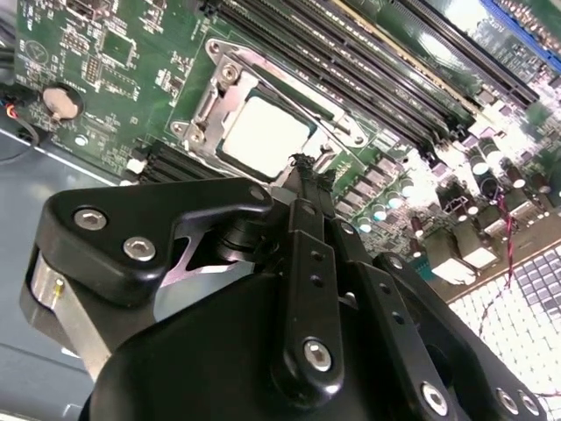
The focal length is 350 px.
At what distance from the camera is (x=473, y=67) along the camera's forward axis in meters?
0.161

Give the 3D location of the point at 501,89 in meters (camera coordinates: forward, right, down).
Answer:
(0.165, 0.107, -0.057)

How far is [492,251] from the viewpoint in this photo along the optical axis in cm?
21.5

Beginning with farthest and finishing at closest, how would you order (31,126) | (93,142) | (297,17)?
(93,142), (31,126), (297,17)

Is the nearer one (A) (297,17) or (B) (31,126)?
(A) (297,17)

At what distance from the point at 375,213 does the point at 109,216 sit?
0.600 feet

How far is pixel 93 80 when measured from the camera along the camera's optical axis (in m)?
0.198

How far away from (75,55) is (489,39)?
0.698 feet

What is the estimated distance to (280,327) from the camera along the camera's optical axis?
6.7cm

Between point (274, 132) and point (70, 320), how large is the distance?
0.149m

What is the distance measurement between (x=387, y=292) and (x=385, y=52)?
12.6 cm

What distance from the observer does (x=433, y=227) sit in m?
0.241

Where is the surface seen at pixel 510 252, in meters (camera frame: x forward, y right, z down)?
(0.193, 0.130, 0.024)

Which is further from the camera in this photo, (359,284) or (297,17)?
(297,17)

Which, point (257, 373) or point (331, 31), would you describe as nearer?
point (257, 373)

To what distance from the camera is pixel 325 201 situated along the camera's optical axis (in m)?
0.139

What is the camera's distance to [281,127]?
0.641ft

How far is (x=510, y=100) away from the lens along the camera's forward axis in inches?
6.73

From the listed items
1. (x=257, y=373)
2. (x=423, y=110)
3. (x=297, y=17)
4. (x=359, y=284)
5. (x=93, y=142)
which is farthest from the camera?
(x=93, y=142)

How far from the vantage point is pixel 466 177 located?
0.697ft

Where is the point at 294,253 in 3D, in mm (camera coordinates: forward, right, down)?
(88, 4, 11)

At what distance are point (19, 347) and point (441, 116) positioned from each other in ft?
0.775
